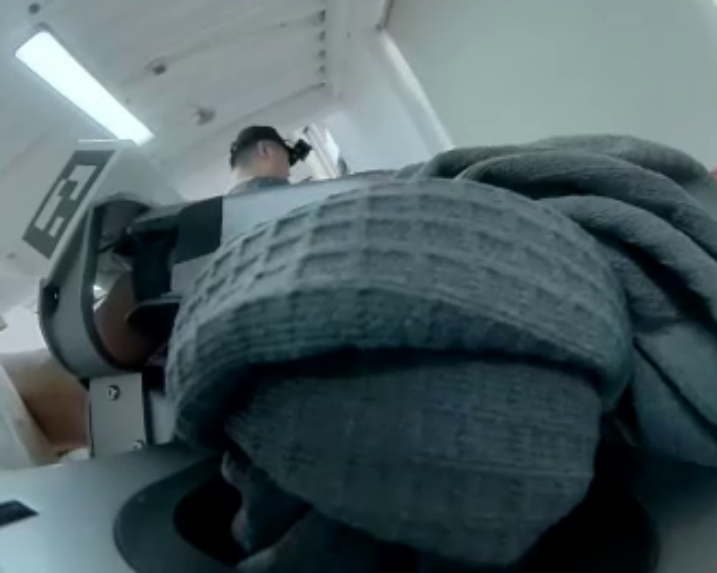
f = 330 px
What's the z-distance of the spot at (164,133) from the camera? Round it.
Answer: Estimated at 2.42 m.
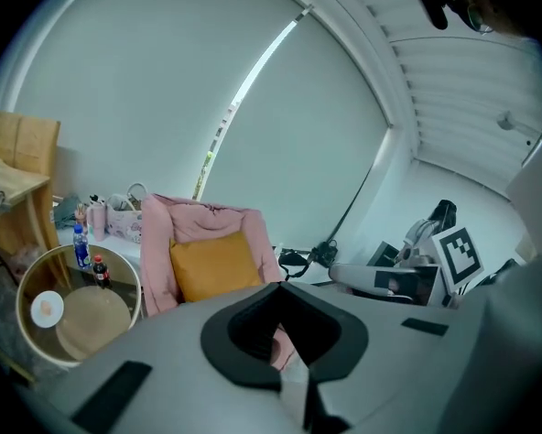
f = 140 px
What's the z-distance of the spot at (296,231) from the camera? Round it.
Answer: Estimated at 1.46 m.
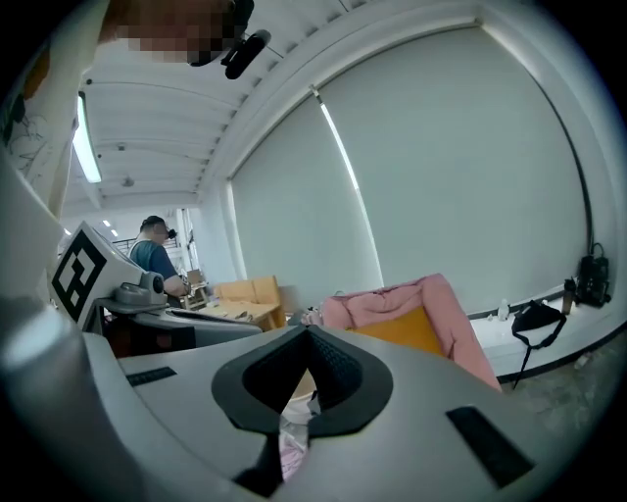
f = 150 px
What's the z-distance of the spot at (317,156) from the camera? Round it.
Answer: Estimated at 1.11 m.
